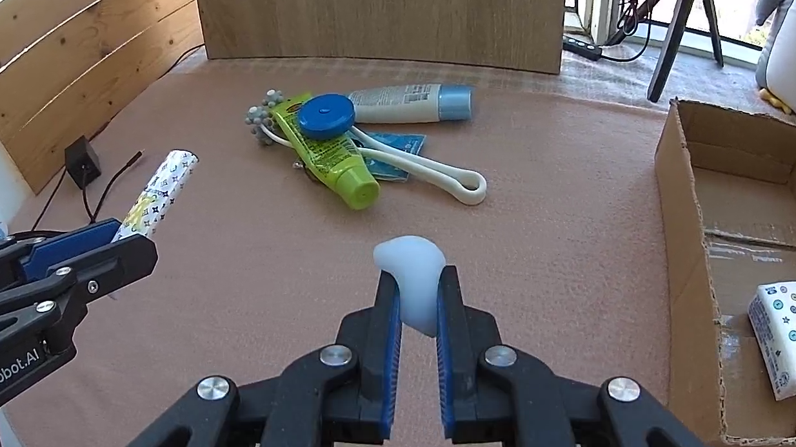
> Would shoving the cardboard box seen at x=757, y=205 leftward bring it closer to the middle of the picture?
Yes.
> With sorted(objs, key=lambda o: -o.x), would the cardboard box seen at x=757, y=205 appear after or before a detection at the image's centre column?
Before.
